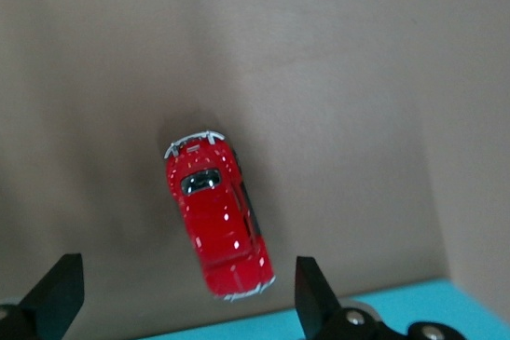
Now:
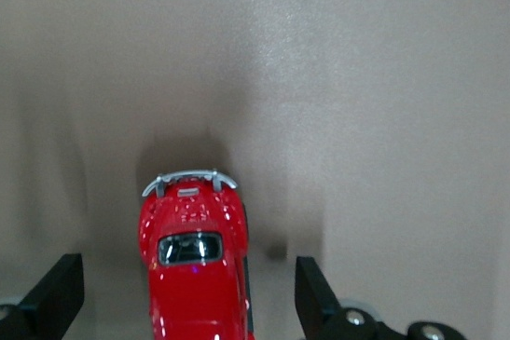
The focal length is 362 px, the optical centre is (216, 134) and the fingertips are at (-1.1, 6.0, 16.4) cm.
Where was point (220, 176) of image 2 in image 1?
[212, 133]
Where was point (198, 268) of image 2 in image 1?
[208, 192]
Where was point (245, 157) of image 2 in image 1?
[228, 118]
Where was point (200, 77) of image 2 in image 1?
[185, 70]
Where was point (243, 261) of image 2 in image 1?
[239, 184]
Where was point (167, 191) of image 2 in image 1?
[180, 151]
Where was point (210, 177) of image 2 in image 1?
[205, 135]
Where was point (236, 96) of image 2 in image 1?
[212, 78]
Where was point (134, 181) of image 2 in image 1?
[157, 150]
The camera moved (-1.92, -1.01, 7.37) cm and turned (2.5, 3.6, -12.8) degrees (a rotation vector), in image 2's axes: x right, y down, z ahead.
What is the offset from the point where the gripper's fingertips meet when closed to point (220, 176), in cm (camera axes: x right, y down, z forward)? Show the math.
Match in image 1: (212, 133)
Lens distortion: small
Without the rotation = (212, 133) rotated by (-2.5, -3.6, 12.8) degrees = (188, 145)
Parallax in x = 188 − 220 = -32 px
Pixels from centre = 188 − 216 = -28 px
Depth = (focal length × move right − pixels from centre × move ahead) / parallax = (362 × (-1.92) − (-28) × 7.37) / (-32) = (-695.04 − (-206.36)) / (-32) = -488.68 / (-32) = 15.3 cm
Right of the camera = (x − centre x) × depth / focal length = (220 − 216) × 15.3 / 362 = 0.2 cm
Down from the camera = (y − centre y) × depth / focal length = (176 − 134) × 15.3 / 362 = 1.8 cm
From the fingertips = (right, down, depth) − fingertips = (0.2, 1.8, 15.3) − (-1.1, 6.0, 16.4) = (1.3, -4.2, -1.1) cm
Between the fingers? no
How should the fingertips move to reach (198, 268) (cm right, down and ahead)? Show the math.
Match in image 1: (208, 192)
Lens distortion: small
Without the rotation = (208, 192) rotated by (-2.5, -3.6, 12.8) degrees = (171, 203)
Parallax in y = 203 − 268 = -65 px
Pixels from centre = 203 − 134 = 69 px
Depth = (focal length × move down − pixels from centre × move ahead) / parallax = (362 × (-1.01) − 69 × 7.37) / (-65) = (-365.62 − 508.53) / (-65) = -874.15 / (-65) = 13.4 cm
Right of the camera = (x − centre x) × depth / focal length = (198 − 216) × 13.4 / 362 = -0.7 cm
Down from the camera = (y − centre y) × depth / focal length = (268 − 134) × 13.4 / 362 = 5.0 cm
From the fingertips = (right, down, depth) − fingertips = (-0.7, 5.0, 13.4) − (-1.1, 6.0, 16.4) = (0.4, -1.0, -3.0) cm
Between the fingers? maybe
